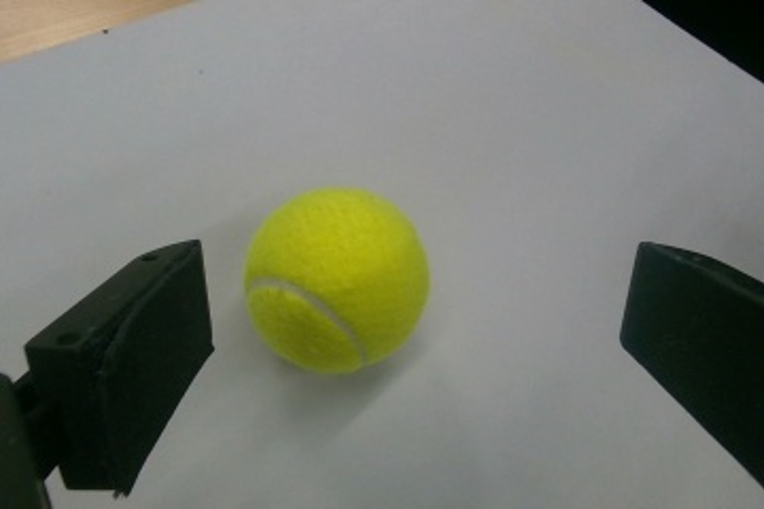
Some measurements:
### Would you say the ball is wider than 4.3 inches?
No

